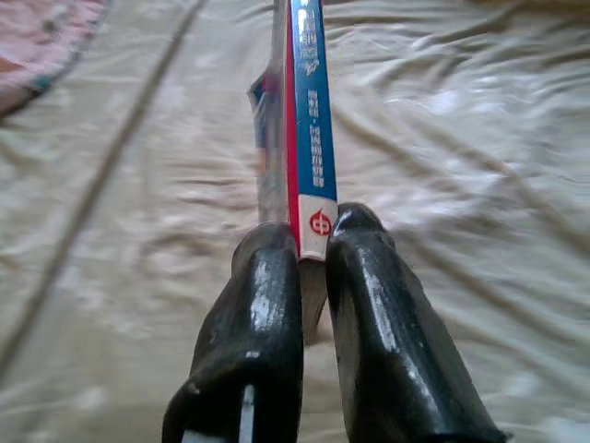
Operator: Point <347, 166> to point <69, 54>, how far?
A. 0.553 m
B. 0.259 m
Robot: A
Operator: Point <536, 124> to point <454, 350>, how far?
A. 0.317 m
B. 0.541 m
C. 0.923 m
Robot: B
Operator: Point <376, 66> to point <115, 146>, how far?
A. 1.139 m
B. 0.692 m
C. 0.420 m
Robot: C
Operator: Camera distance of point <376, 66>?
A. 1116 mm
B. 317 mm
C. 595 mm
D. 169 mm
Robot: C
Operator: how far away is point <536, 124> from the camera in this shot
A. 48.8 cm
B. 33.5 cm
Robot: A
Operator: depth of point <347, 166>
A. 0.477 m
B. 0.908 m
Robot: A
